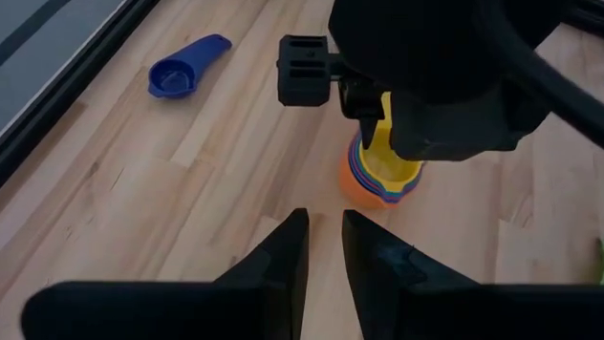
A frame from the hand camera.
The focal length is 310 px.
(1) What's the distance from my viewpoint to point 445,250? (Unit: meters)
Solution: 0.355 m.
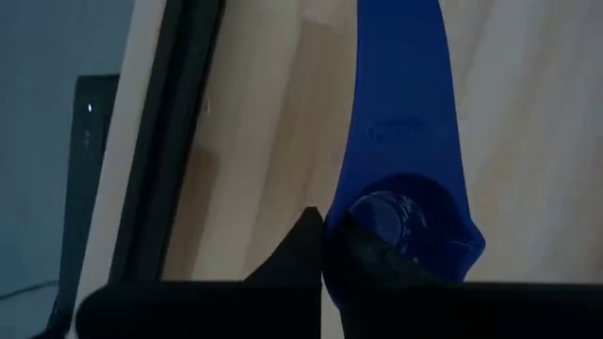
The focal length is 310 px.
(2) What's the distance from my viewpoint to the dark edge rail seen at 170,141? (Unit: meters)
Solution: 0.150 m.
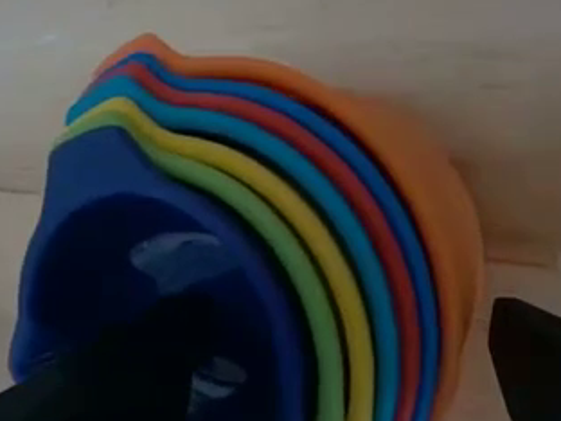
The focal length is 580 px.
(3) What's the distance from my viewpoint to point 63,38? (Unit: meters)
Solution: 0.178 m.
